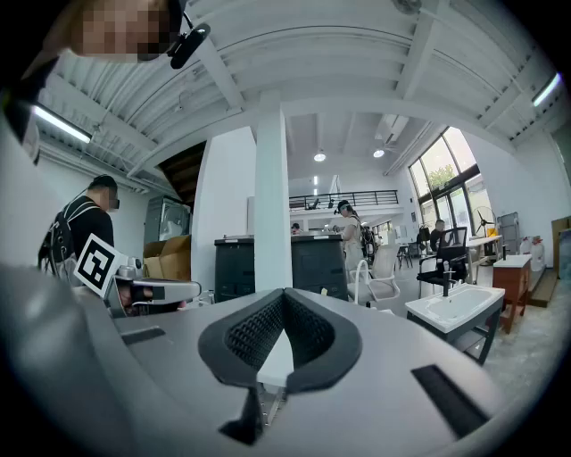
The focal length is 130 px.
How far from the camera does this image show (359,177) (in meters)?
5.92

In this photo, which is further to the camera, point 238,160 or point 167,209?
point 238,160

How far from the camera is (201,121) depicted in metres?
1.20

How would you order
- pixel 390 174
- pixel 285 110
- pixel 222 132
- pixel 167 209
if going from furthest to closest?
pixel 390 174 → pixel 167 209 → pixel 222 132 → pixel 285 110

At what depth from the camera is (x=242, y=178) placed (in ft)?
7.23

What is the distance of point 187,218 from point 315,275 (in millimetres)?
2154

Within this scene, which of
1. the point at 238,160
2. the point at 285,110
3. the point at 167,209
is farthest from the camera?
the point at 238,160

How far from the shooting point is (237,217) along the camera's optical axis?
6.425ft

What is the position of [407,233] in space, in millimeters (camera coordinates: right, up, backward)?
(5501, -382, -4964)

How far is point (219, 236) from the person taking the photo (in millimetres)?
1510

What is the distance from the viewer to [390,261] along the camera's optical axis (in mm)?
1150

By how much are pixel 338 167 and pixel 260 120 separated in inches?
235.09

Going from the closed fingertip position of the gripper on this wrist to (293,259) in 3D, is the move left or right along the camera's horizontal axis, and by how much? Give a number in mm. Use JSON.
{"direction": "right", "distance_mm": 65}

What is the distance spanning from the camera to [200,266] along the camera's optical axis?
3.836ft

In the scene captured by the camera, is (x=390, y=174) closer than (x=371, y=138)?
No

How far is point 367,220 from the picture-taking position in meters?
6.13

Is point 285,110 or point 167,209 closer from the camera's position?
point 285,110

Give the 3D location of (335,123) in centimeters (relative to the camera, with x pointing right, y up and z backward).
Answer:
(181.8, 382.8, -423.7)

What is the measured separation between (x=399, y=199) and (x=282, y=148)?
706.5 cm

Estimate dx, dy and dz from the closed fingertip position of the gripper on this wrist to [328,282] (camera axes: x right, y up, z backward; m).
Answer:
(0.355, -0.424, -0.938)

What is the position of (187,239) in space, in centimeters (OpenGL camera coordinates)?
(-101.5, -15.0, -120.3)

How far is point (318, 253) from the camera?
1081mm

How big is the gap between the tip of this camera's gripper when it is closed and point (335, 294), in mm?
1147

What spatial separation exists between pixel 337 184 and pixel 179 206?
249.76 inches

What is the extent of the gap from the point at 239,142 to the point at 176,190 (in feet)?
5.09

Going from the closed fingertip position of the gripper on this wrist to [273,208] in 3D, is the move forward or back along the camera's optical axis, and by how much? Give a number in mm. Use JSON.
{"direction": "forward", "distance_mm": 754}

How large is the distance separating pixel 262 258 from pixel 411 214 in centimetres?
681.8
